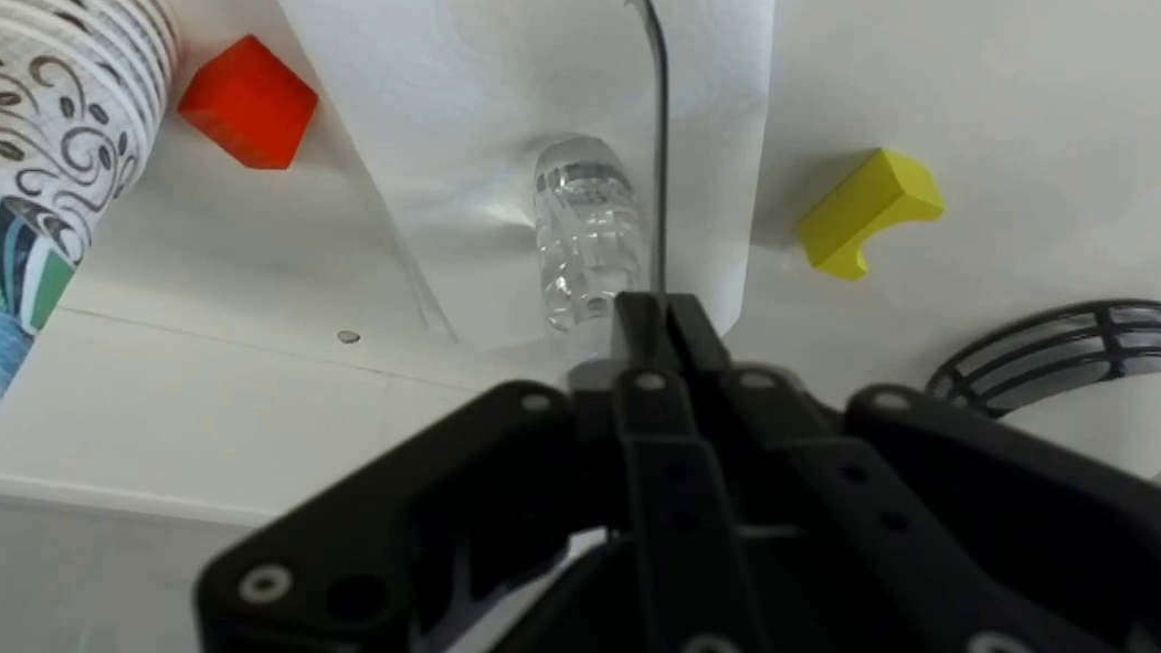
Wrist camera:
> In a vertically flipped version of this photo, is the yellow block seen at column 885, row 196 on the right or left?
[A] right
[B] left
A
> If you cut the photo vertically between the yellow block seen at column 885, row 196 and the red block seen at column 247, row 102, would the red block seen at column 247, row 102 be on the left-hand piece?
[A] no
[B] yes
B
